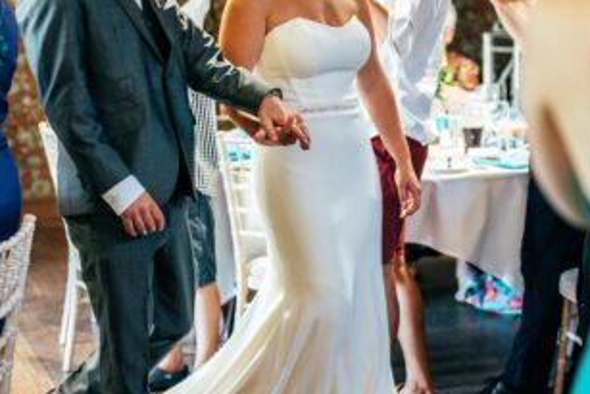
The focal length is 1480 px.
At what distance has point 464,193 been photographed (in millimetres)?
5192

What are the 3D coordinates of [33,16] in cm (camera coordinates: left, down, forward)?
(60, -42, 342)

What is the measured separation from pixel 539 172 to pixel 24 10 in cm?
207

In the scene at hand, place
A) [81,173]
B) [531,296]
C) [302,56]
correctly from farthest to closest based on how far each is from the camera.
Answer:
[531,296] → [302,56] → [81,173]

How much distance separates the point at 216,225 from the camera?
549 cm

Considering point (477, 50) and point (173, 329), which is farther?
point (477, 50)

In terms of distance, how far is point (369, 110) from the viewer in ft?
14.6

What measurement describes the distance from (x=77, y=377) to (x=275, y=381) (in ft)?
2.24

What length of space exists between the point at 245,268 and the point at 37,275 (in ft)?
9.43

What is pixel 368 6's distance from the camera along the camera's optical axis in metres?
4.32

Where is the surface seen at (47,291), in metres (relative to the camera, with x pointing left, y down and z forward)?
(1.20, 0.46, 7.27)

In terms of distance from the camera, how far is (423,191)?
5.19 meters

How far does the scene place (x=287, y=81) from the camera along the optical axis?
13.6 ft

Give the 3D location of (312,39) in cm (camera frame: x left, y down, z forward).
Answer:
(-5, -44, 411)

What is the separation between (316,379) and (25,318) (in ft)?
8.83

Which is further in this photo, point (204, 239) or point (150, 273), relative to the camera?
point (204, 239)

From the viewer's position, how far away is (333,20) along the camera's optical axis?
165 inches

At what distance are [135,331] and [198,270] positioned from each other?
5.72 ft

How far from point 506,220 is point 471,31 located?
18.6ft

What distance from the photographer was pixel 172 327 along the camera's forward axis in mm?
3712

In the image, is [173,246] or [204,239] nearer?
[173,246]

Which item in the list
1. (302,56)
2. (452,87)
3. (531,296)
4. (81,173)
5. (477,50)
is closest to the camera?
(81,173)

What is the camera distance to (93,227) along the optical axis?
3.53 m
